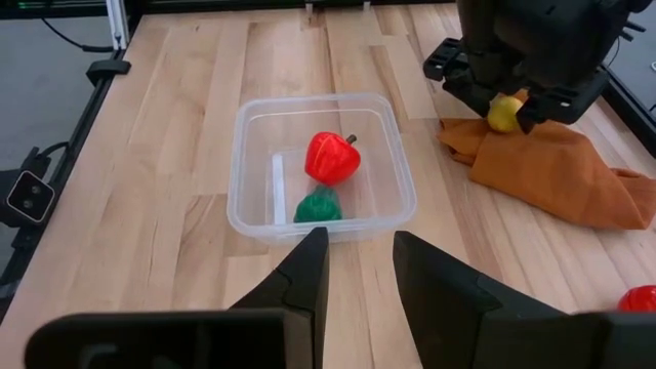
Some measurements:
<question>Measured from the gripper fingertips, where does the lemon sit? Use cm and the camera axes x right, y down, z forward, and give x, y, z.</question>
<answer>(21.1, -12.1, 30.2)</answer>
